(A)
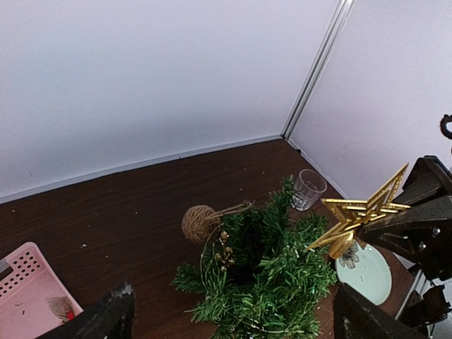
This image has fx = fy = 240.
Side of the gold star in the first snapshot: right.
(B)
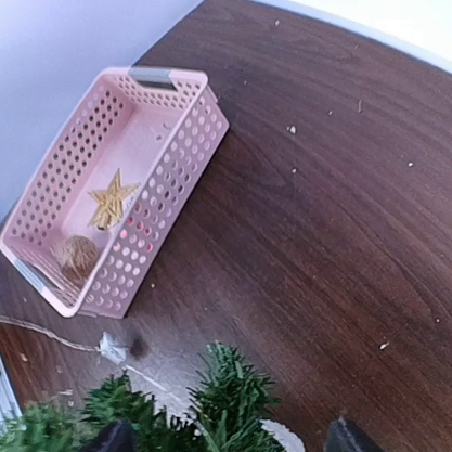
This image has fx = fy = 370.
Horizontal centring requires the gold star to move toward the right.
